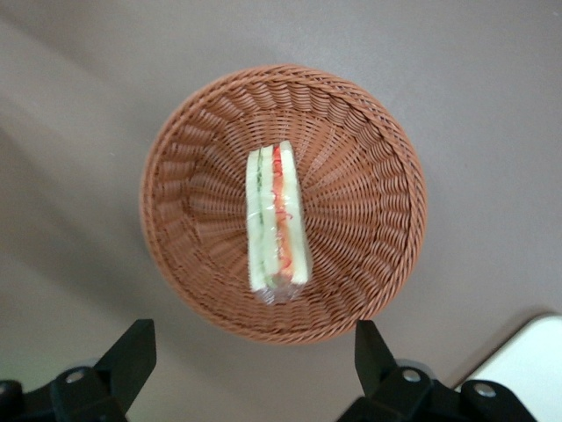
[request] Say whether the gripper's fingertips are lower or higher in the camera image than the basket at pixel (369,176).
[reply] The gripper's fingertips are lower in the camera image.
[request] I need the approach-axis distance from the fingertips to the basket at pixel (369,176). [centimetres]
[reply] 22.0 centimetres from the fingertips.
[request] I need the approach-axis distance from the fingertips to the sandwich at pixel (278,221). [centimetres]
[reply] 14.7 centimetres from the fingertips.
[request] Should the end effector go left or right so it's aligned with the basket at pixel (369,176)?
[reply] The basket at pixel (369,176)? right.
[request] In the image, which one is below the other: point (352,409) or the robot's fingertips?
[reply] In the image, point (352,409) is below the robot's fingertips.
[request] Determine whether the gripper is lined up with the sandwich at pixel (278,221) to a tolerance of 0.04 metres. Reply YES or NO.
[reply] YES.
